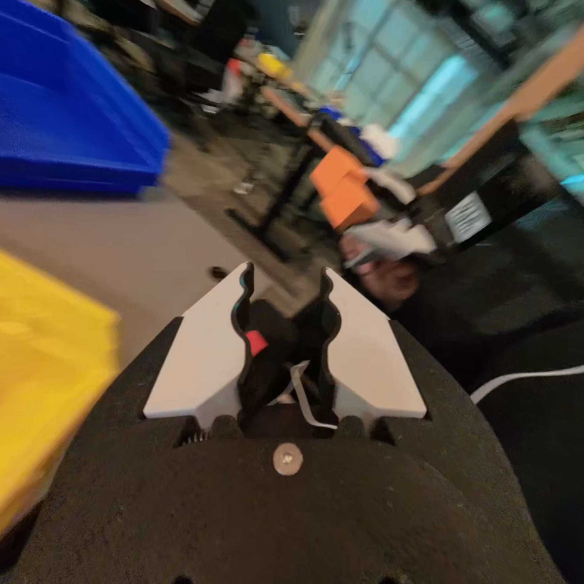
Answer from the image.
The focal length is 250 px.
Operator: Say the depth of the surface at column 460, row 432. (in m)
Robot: ~0.058 m.
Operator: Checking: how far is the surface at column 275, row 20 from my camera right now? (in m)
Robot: ~4.500 m.
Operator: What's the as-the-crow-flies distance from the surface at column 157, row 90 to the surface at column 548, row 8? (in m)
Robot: ~4.286 m.
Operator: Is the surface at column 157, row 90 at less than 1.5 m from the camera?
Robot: Nope.
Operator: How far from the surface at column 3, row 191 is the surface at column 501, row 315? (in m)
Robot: ~0.724 m.
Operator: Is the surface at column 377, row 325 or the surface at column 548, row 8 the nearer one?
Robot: The surface at column 377, row 325.
